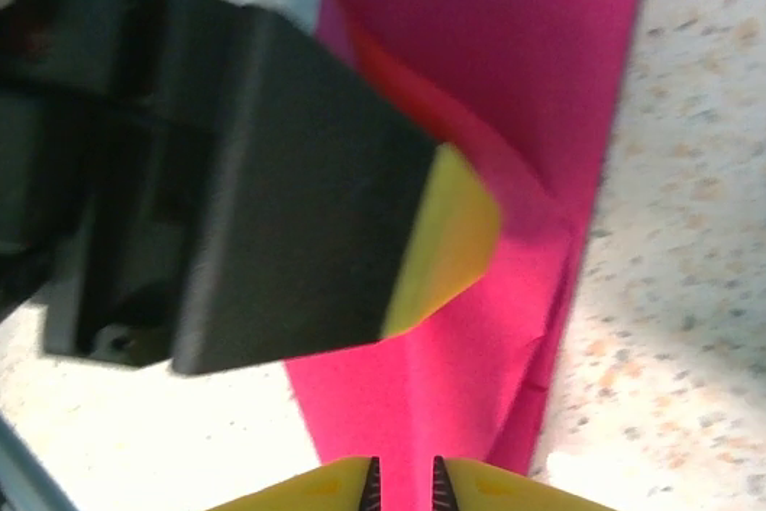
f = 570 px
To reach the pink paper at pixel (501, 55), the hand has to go right.
